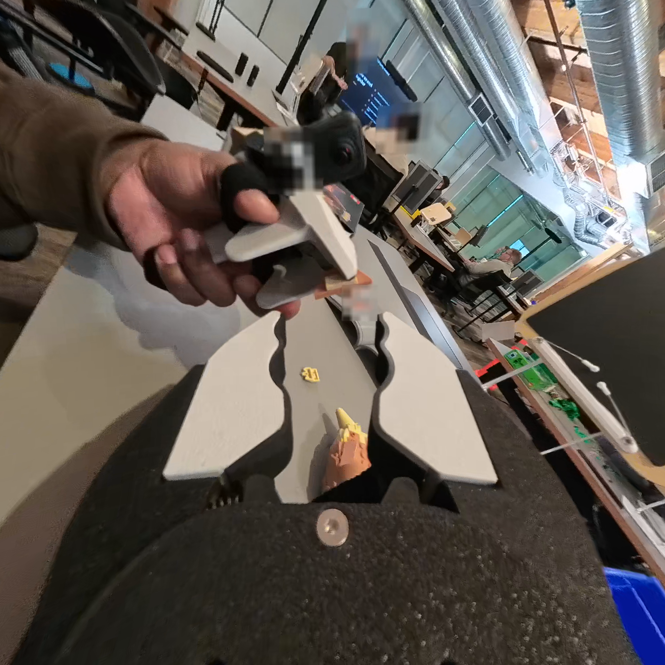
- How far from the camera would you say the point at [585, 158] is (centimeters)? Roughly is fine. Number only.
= 481
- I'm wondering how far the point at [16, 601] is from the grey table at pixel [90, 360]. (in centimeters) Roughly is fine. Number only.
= 12
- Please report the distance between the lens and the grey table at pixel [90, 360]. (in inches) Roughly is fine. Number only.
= 7
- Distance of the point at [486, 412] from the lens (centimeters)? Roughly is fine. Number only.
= 8
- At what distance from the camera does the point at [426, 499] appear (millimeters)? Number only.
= 66
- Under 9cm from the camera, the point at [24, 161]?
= no
